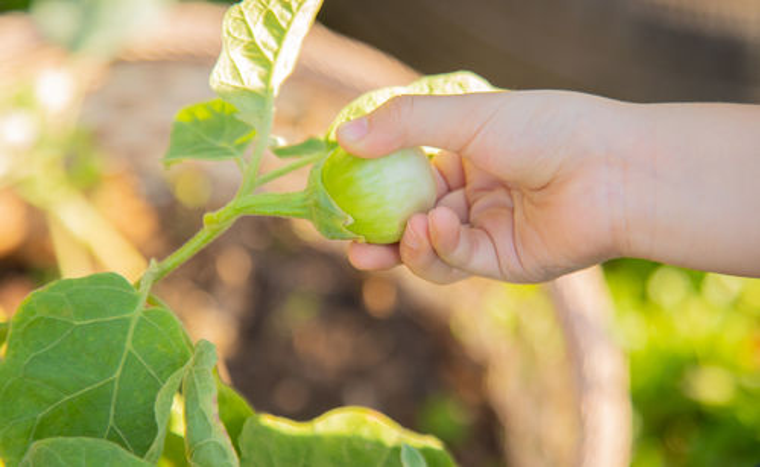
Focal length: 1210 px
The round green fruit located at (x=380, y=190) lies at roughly 16 inches from the camera.
